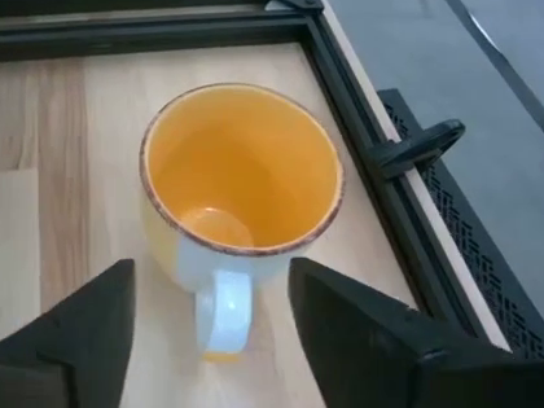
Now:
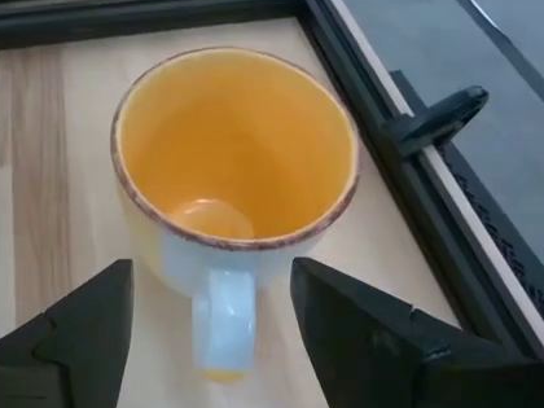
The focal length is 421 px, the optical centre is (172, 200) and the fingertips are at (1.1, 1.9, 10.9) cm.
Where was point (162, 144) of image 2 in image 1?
[178, 161]
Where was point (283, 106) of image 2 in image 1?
[283, 135]
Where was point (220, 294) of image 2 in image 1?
[223, 291]
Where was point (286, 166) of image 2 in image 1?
[283, 185]
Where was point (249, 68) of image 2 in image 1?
[255, 102]
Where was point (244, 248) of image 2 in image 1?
[245, 254]
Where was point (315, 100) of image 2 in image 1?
[310, 133]
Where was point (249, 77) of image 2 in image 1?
[255, 110]
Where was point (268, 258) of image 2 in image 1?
[265, 262]
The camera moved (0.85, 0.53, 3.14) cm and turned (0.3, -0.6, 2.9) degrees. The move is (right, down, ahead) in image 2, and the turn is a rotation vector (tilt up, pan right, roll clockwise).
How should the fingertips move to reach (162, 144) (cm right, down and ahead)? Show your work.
Same point in image 1: (178, 161)
Lens distortion: small
Without the rotation = (178, 161) rotated by (-0.3, 0.6, -2.9) degrees = (180, 163)
Shift in y = 163 - 144 = 19 px
Pixels from centre = 163 - 200 = -37 px
Depth = (focal length * move down - pixels from centre * move ahead) / shift = (421 * 0.53 - (-37) * 3.14) / 19 = (223.13 - (-116.18)) / 19 = 339.31 / 19 = 17.9 cm
Right of the camera = (x - centre x) * depth / focal length = (162 - 172) * 17.9 / 421 = -0.4 cm
Down from the camera = (y - centre y) * depth / focal length = (144 - 200) * 17.9 / 421 = -2.4 cm
Offset = (right, down, depth) - fingertips = (-0.4, -2.4, 17.9) - (1.1, 1.9, 10.9) = (-1.5, -4.3, 7.0) cm
Between the fingers? no
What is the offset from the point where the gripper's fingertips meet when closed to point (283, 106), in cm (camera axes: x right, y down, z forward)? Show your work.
Same point in image 1: (283, 135)
Lens distortion: small
Without the rotation = (283, 135) rotated by (-0.3, 0.6, -2.9) degrees = (284, 131)
Shift in y = 131 - 106 = 25 px
Pixels from centre = 131 - 200 = -69 px
Depth = (focal length * move down - pixels from centre * move ahead) / shift = (421 * 0.53 - (-69) * 3.14) / 25 = (223.13 - (-216.66)) / 25 = 439.79 / 25 = 17.6 cm
Right of the camera = (x - centre x) * depth / focal length = (283 - 172) * 17.6 / 421 = 4.6 cm
Down from the camera = (y - centre y) * depth / focal length = (106 - 200) * 17.6 / 421 = -3.9 cm
Offset = (right, down, depth) - fingertips = (4.6, -3.9, 17.6) - (1.1, 1.9, 10.9) = (3.5, -5.8, 6.7) cm
Between the fingers? no
